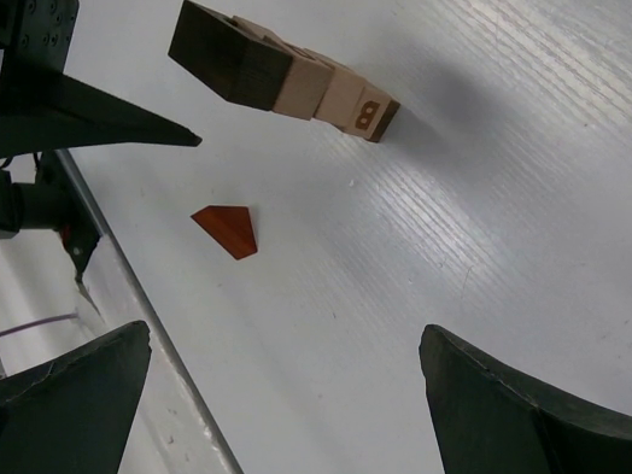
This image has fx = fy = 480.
<question>What would you say the width of the reddish-brown block at <227, 223> is?</question>
<answer>3.8 cm</answer>
<question>What would you say the width of the dark brown block at <240, 66> is?</question>
<answer>3.2 cm</answer>
<question>How long is the reddish-brown block at <227, 223>, as best you can tell?</question>
<answer>5.5 cm</answer>
<question>Estimate the distance from the camera to the dark brown block at <240, 66>.</question>
<answer>21.8 cm</answer>
